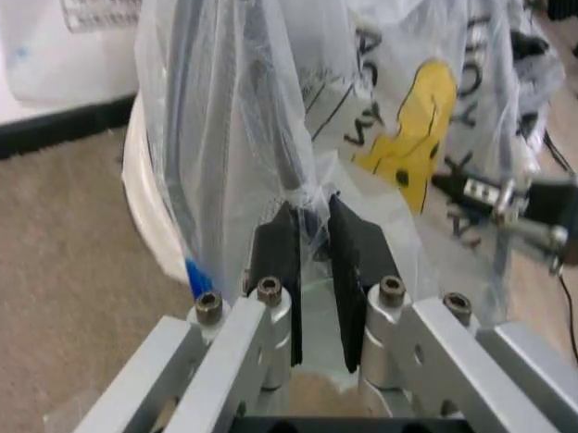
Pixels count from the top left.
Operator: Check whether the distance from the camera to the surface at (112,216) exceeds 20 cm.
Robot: Yes.
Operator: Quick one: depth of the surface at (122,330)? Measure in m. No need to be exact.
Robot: 0.42 m.
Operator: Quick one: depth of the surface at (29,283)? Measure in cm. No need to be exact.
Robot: 40 cm.
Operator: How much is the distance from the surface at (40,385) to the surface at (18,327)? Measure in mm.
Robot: 66 mm.
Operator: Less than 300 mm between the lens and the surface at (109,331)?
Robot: No.
